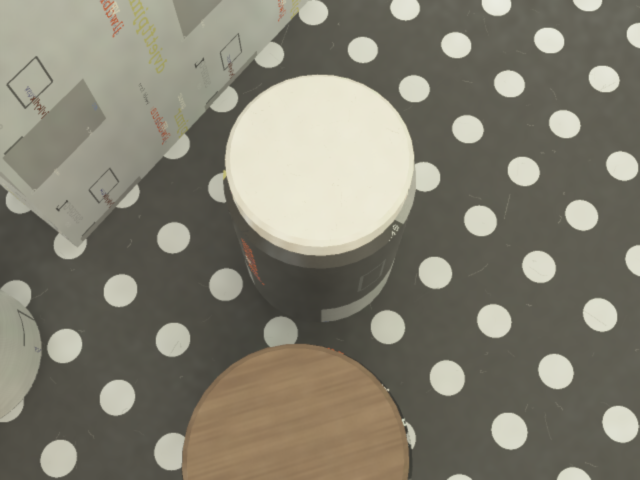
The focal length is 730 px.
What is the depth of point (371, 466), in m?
0.249
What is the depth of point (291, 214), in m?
0.276
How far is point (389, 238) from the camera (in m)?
0.294
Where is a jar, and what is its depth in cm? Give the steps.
Position in the image: (319, 194)
Edges: (225, 198), (413, 198)
Apparent size = 413 - 225 = 188 px
Physical size: about 7.7 cm
Depth = focal length * physical size / apparent size = 730 * 7.7 / 188 = 29.9 cm
